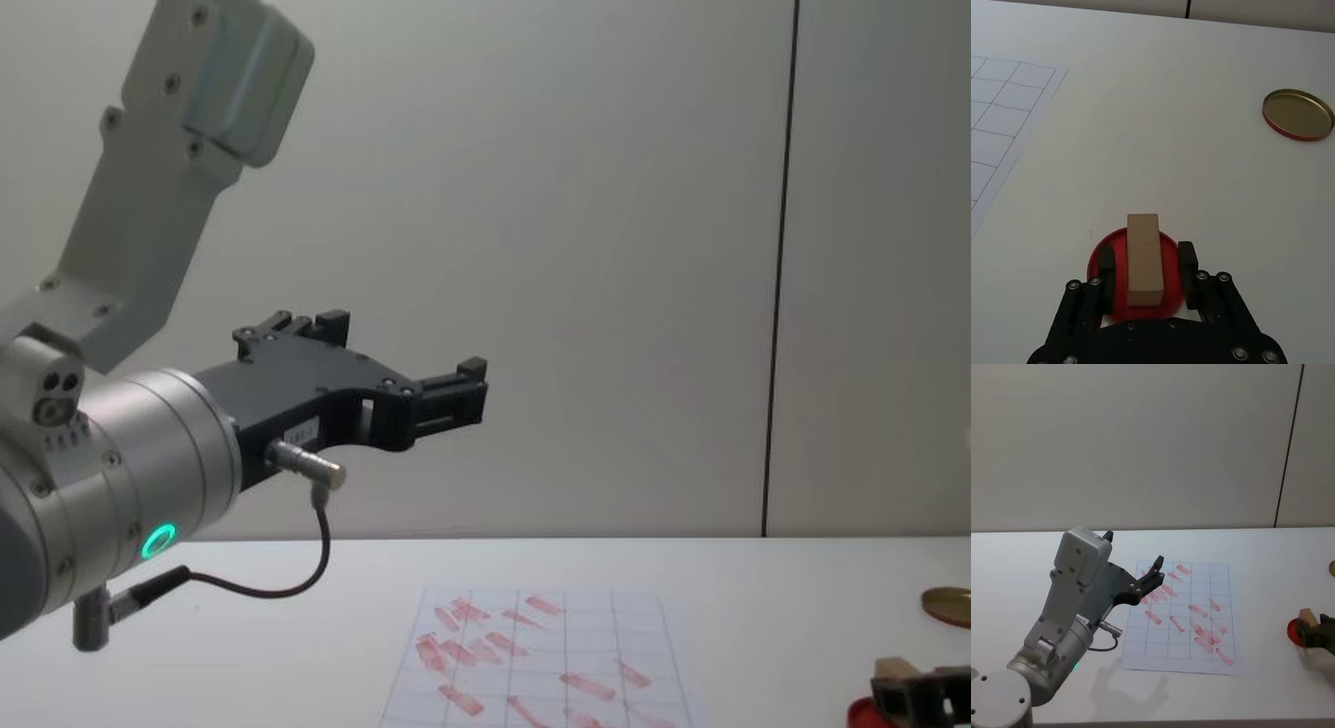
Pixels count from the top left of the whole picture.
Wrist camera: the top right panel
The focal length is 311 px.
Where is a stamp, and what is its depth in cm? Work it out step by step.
Location: (1144, 263)
Endpoints: (1144, 214), (1146, 306)
Size in pixels = √((1146 − 1144)² + (306 − 214)²) = 92 px
Physical size ≈ 4.8 cm
Depth = focal length × physical size / size in pixels = 311 × 4.8 / 92 = 16.2 cm
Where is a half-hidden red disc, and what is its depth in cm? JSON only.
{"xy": [1169, 249], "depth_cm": 20.7}
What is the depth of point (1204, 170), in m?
0.257
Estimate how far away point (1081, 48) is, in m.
0.337
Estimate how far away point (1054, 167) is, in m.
0.253
